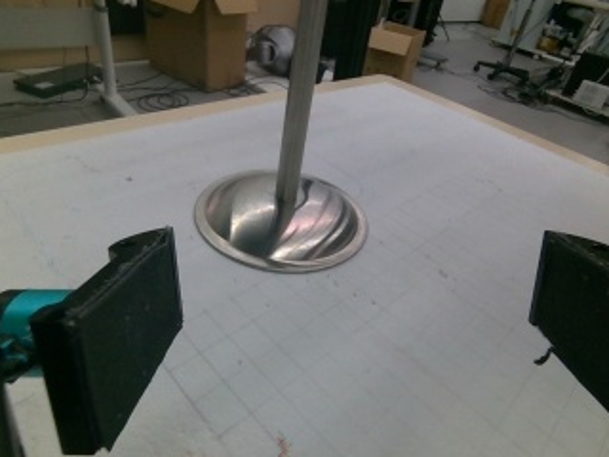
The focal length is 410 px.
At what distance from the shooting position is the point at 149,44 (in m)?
2.39

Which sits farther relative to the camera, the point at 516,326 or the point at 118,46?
the point at 118,46

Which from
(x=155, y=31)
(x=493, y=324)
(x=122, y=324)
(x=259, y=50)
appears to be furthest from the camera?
(x=259, y=50)

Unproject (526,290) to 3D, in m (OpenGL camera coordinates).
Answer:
(0.180, -0.050, -0.330)

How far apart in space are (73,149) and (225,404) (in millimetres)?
311

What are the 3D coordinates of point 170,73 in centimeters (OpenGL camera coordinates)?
(-76.9, 89.1, -238.5)

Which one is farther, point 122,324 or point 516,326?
point 516,326

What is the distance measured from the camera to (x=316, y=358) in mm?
250

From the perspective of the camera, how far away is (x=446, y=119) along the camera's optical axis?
63.6 centimetres

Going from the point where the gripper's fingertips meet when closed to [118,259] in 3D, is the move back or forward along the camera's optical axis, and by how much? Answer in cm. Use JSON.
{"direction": "back", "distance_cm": 4.0}

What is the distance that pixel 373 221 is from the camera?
37.7 centimetres

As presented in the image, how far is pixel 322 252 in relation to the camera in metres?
0.33

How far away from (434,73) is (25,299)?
12.207ft

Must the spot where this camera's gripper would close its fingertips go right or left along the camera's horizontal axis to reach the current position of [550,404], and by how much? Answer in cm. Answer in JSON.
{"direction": "right", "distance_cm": 13.8}

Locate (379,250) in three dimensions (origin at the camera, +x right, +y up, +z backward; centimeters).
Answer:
(6.3, -1.8, -34.4)

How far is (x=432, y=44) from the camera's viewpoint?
159.66 inches

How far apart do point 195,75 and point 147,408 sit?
231.0 centimetres

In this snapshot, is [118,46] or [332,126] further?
[118,46]

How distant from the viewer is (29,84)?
197.2cm

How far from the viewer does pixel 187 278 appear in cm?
28.9

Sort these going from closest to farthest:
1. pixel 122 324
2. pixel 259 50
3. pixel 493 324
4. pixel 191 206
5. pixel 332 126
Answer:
pixel 122 324
pixel 493 324
pixel 191 206
pixel 332 126
pixel 259 50

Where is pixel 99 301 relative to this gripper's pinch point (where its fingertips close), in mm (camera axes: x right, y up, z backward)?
(-43, -4, 51)

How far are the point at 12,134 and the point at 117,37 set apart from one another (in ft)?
3.27

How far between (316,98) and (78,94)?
73.54 inches

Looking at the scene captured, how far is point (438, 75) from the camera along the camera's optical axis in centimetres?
335.7

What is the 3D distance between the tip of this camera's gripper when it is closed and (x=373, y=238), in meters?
0.25
